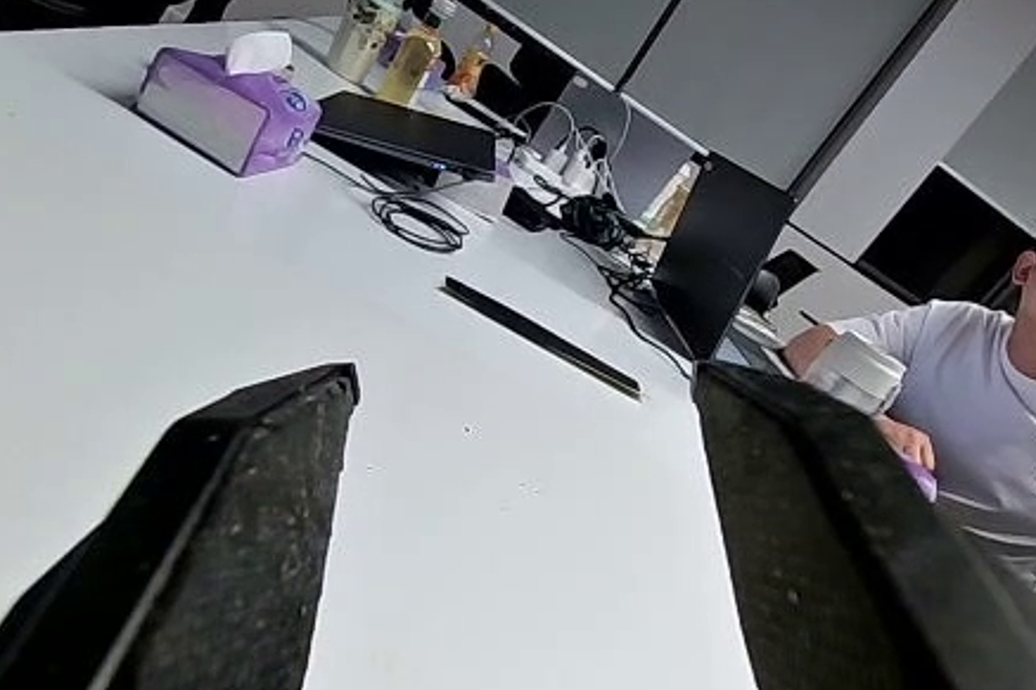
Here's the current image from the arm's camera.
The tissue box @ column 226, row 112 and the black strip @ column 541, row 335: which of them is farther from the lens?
the black strip
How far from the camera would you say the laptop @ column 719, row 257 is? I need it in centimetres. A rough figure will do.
94 centimetres
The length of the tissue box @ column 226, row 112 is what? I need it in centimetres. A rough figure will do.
13 centimetres
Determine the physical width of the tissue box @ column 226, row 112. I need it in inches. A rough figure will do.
4 inches
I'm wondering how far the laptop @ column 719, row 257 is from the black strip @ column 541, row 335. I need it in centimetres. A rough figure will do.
39 centimetres
